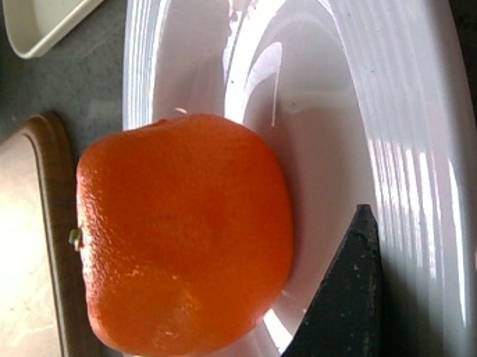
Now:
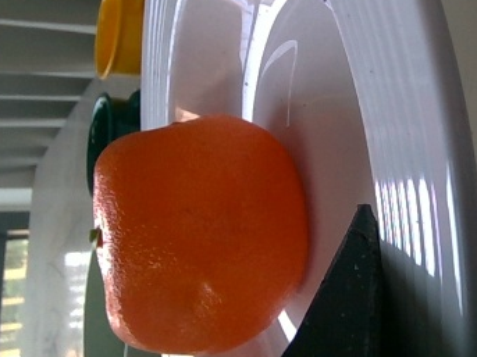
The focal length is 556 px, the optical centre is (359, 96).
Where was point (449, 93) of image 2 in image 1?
moved
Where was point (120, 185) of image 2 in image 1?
moved
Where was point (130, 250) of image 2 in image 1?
moved
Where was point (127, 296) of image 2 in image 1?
moved
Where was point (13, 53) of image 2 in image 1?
out of view
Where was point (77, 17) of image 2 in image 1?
out of view
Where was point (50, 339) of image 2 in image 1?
out of view
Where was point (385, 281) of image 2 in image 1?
on the gripper
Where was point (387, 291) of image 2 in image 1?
on the gripper
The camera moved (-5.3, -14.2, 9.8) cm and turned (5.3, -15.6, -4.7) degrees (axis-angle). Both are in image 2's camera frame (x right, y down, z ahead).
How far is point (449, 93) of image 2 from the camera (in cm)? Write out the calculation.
In image 1: it moved, so can't triangulate
Depth by eye: about 6.4 cm
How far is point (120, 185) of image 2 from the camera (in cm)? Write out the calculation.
In image 1: it moved, so can't triangulate
Depth by eye: about 14.6 cm
